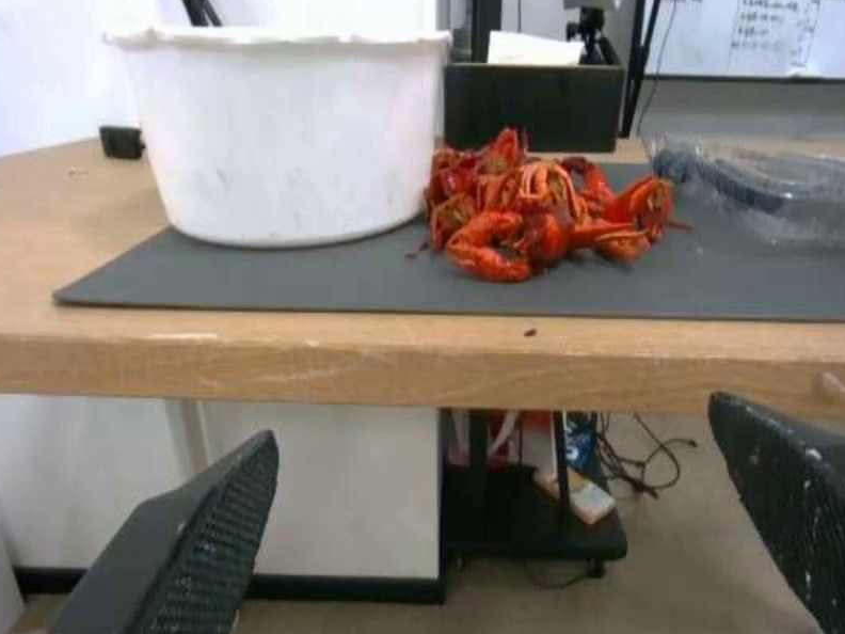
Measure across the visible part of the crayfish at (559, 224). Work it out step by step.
Physical size ≈ 14.6 cm
Endpoints: (429, 181), (642, 252)
Apparent size = √((642 - 429)² + (252 - 181)²) = 225 px
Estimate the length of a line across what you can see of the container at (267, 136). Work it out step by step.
Physical size ≈ 18.1 cm
Endpoints: (143, 135), (433, 138)
Apparent size = √((433 - 143)² + (138 - 135)²) = 290 px
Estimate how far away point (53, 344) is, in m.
0.231
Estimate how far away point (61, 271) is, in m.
0.294
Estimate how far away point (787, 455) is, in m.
0.090
